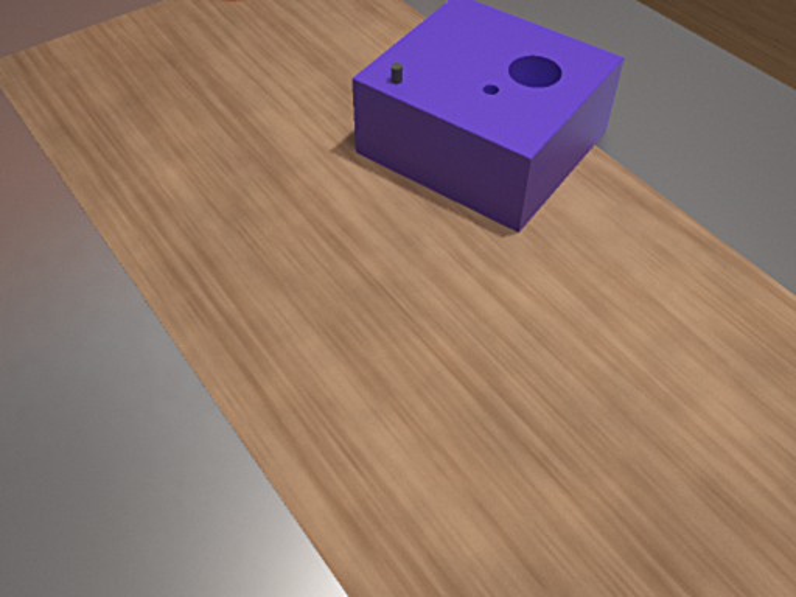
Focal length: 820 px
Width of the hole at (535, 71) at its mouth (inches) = 1.4
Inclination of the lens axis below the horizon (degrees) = 51
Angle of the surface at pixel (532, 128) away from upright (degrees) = 90
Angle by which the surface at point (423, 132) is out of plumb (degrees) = 0
